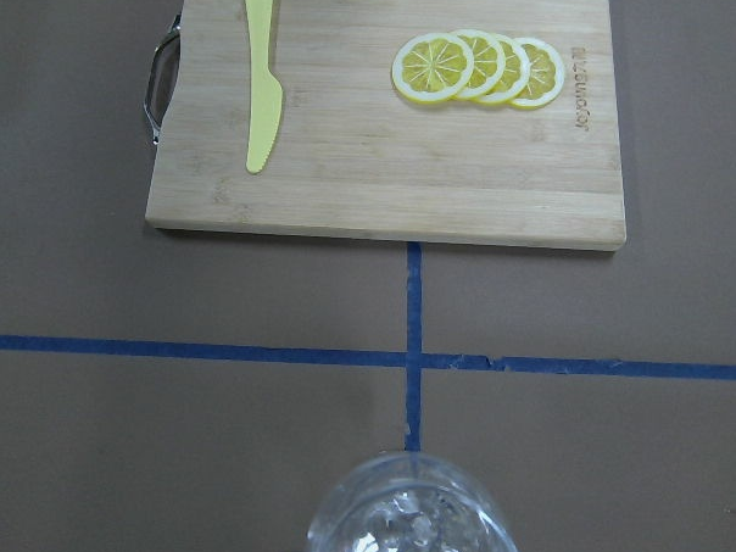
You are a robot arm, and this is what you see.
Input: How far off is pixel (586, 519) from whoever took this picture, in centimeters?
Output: 34.8 cm
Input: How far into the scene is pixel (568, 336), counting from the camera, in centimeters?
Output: 37.9 cm
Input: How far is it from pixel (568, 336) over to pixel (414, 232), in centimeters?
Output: 12.5 cm
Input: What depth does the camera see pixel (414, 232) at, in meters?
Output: 0.387 m
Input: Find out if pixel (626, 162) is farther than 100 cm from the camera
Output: nope
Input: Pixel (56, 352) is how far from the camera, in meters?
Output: 0.380 m
